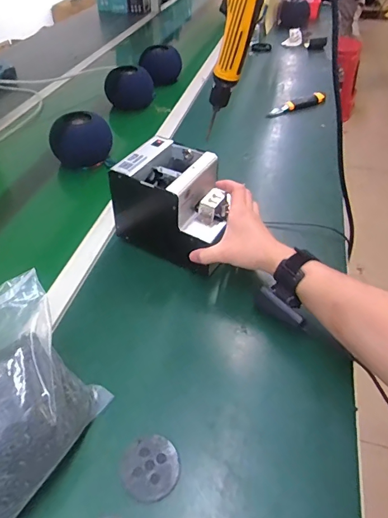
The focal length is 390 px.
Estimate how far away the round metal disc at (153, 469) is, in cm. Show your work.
Opposite edges: (150, 436), (150, 503)
Real span ≈ 7.2 cm
Span in the image = 503 - 436 = 67 px
Depth = focal length × real span / span in the image = 390 × 7.2 / 67 = 41.9 cm
